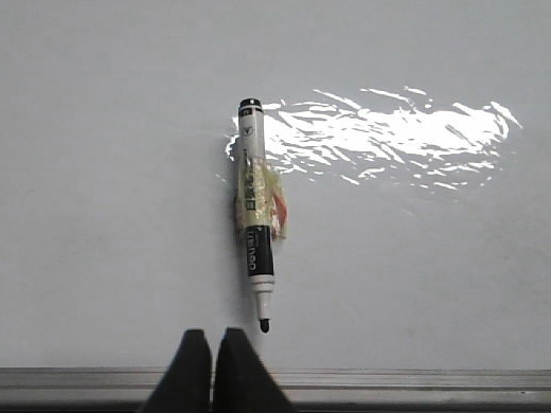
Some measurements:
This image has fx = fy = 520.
Tell the distance of the fingers tips to the uncapped marker @ (254, 213).
Approximately 7.0 in.
